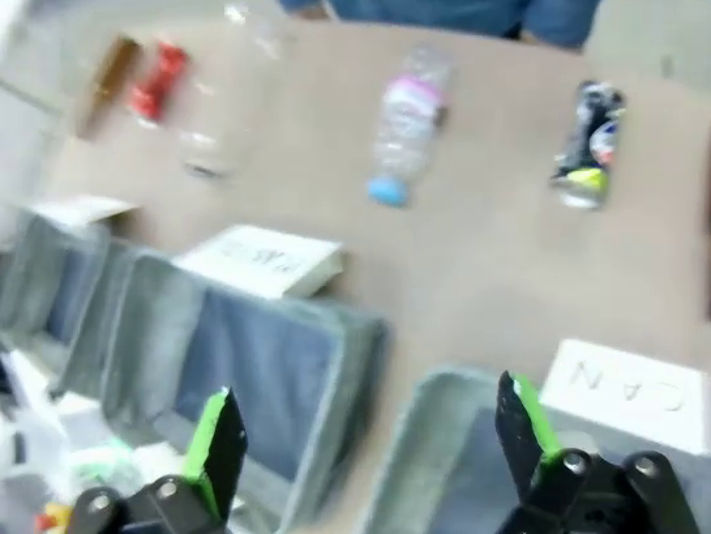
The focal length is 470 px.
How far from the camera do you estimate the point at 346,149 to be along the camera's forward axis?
52.4cm

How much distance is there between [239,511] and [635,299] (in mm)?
419

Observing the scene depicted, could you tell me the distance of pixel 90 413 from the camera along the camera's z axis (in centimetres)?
63.7

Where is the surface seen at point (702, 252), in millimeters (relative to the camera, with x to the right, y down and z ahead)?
(317, -16, 355)

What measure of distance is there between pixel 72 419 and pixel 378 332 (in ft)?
1.660

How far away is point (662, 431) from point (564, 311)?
156mm

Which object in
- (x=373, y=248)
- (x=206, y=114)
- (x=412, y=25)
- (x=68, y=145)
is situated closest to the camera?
(x=373, y=248)

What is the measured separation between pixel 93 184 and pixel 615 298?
0.766 metres

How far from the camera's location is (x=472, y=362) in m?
0.422

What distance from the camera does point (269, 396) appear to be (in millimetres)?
493

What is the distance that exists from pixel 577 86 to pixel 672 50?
110.4 cm

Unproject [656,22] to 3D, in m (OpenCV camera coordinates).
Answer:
(0.941, -0.772, 1.143)

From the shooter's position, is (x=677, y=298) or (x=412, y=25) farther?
(x=412, y=25)

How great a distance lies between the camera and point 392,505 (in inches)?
14.93

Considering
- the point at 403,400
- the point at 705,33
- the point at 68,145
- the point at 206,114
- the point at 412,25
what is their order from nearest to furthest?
the point at 403,400 → the point at 412,25 → the point at 206,114 → the point at 68,145 → the point at 705,33

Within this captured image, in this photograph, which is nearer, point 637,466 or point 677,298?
point 637,466

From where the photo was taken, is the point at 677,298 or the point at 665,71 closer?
the point at 677,298

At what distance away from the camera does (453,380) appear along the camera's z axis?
389 mm

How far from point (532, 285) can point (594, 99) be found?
182 millimetres

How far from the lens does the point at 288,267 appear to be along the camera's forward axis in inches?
16.93

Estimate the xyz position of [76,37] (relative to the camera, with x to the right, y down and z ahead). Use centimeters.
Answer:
(-181.5, -152.3, 249.6)

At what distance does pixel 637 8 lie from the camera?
1177mm

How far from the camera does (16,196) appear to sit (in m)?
1.797
